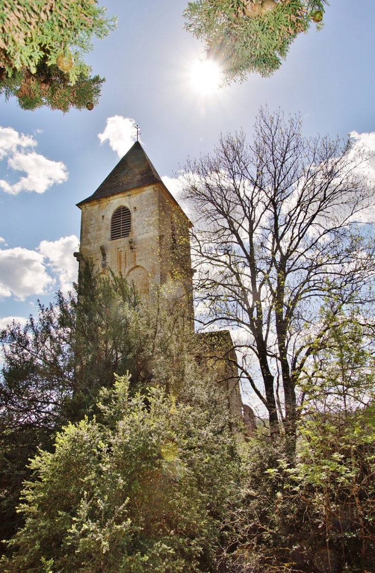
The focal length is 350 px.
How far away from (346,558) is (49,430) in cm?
579

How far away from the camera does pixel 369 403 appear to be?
486cm

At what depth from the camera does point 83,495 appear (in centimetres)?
471

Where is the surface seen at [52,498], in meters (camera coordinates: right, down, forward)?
(-1.80, 2.82, 4.70)

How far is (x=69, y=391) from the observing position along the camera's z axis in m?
7.66

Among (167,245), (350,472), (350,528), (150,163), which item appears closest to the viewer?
(350,472)

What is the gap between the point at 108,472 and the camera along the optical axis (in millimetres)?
4641

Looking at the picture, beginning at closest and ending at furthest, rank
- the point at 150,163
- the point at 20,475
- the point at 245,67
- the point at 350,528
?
the point at 245,67 < the point at 350,528 < the point at 20,475 < the point at 150,163

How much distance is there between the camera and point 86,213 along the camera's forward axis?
19.5 metres

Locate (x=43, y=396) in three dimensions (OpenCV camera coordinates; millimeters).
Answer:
(-3163, 2422, 7793)

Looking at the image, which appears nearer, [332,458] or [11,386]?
[332,458]

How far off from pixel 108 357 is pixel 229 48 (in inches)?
272

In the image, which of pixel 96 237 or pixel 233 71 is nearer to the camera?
pixel 233 71

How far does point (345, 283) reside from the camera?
10.4 meters

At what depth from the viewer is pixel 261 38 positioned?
2.55 metres

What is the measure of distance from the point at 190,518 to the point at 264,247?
869 cm

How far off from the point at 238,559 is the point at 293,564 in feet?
3.73

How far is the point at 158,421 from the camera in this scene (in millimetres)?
5039

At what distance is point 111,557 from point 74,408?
11.5 feet

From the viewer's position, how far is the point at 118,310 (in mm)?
8828

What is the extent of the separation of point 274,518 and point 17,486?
4916 millimetres

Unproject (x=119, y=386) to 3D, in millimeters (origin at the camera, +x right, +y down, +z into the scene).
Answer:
(-1066, 1572, 5582)

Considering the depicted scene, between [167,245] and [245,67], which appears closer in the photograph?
[245,67]
